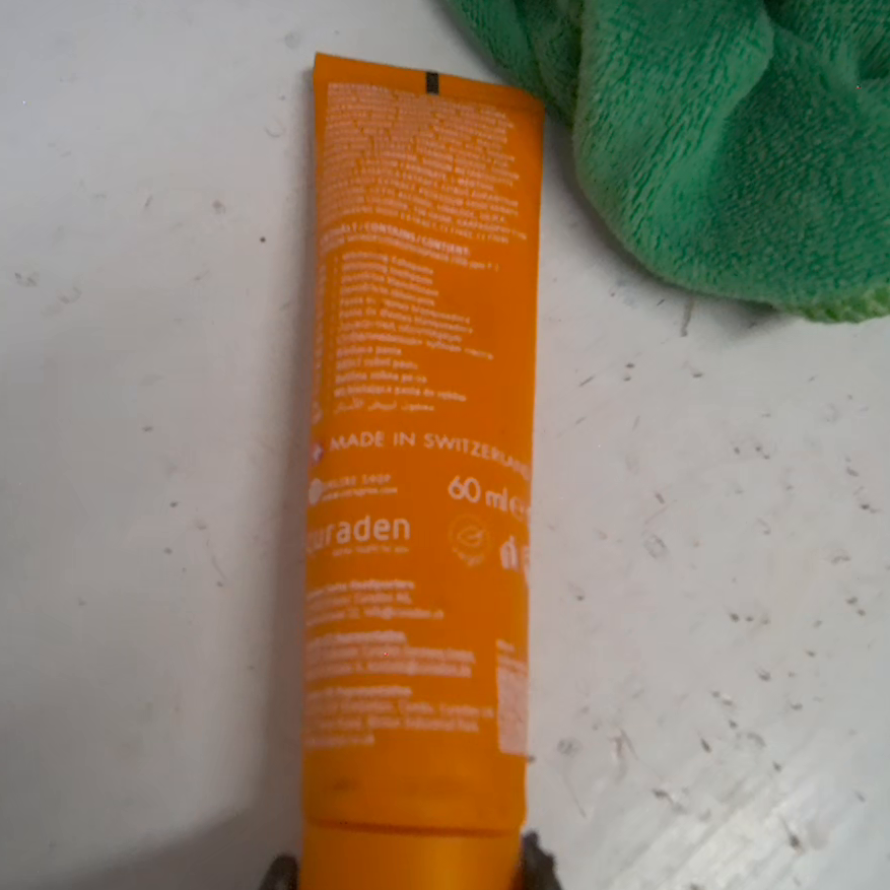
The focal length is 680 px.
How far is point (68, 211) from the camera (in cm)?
12.2
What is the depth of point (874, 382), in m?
0.128
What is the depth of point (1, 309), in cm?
11.6
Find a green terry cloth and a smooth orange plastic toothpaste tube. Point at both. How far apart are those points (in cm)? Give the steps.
Green terry cloth: at (765, 86), depth ≈ 11.9 cm
Smooth orange plastic toothpaste tube: at (427, 145), depth ≈ 12.1 cm
Offset across the image ≈ 6.0 cm
Depth offset = 12.1 − 11.9 = 0.2 cm
Distance = √(offset across the image² + depth offset²) = √(6.0² + 0.2²) = 6.0 cm
